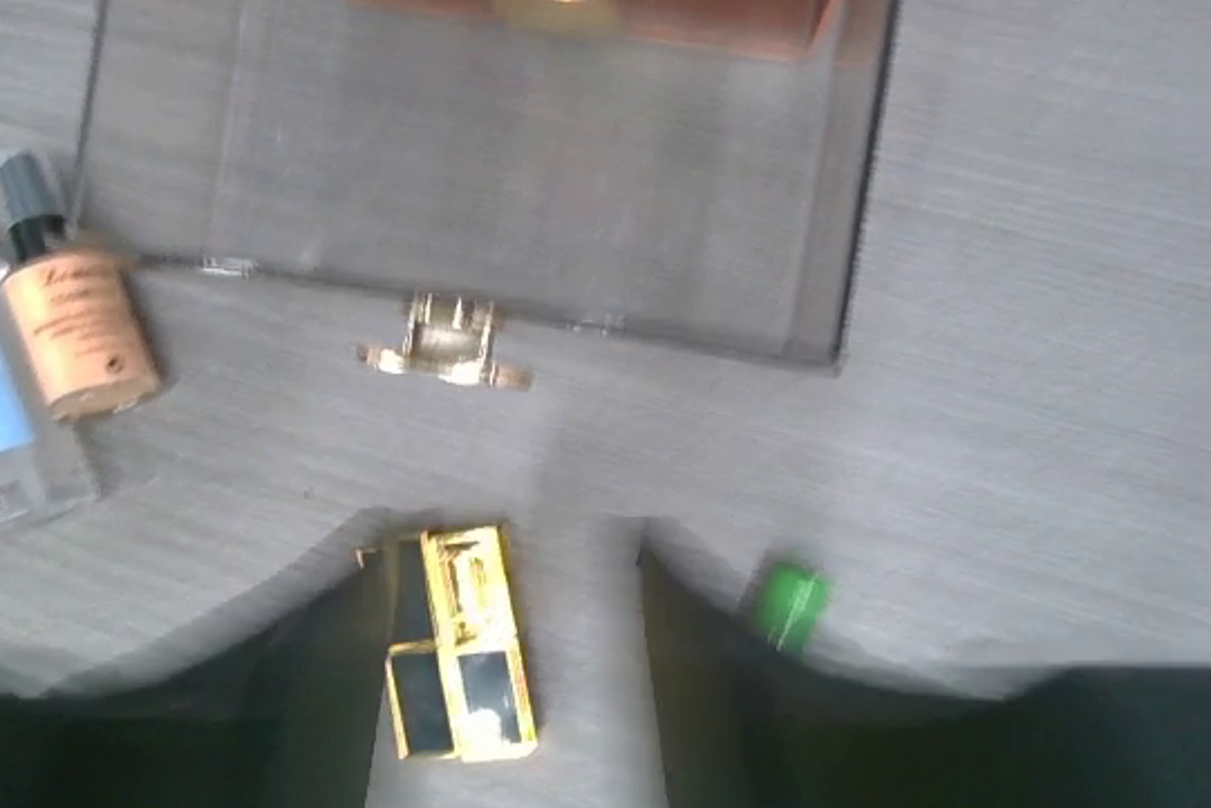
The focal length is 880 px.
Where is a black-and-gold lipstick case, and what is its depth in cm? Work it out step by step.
Pixel: (455, 679)
Endpoints: (429, 530), (467, 760)
Apparent span = sqrt((467 - 429)**2 + (760 - 530)**2) = 233 px
Physical span ~ 7.6 cm
Depth = focal length * physical span / apparent span = 880 * 7.6 / 233 = 28.7 cm
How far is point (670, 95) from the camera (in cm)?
29.9
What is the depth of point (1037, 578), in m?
0.284
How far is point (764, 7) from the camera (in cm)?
27.4
